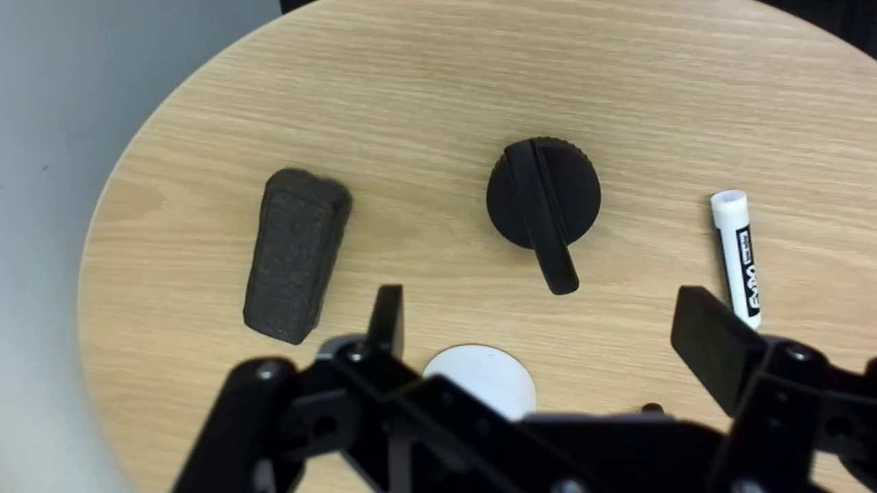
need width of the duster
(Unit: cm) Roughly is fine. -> 5 centimeters
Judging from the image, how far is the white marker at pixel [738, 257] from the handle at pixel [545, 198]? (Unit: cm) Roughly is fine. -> 13 centimeters
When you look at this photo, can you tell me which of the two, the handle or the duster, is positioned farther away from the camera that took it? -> The duster
